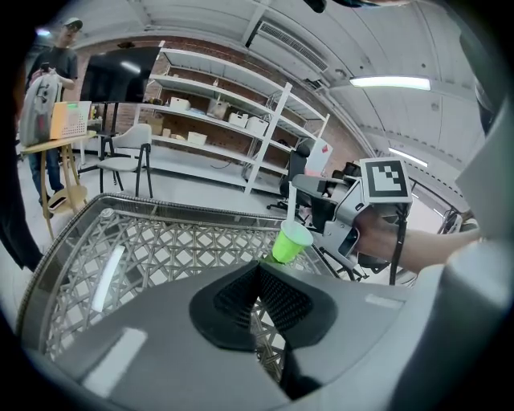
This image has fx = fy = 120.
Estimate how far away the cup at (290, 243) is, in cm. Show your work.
Physical size ≈ 5.7 cm
Opposite edges: (277, 238), (304, 248)
Size in the image = √((304 − 277)² + (248 − 238)²) = 29 px
Depth = focal length × physical size ÷ size in the image = 120 × 5.7 ÷ 29 = 23.6 cm
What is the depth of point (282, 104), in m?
1.56
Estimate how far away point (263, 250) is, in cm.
28.2
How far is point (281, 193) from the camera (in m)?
1.91
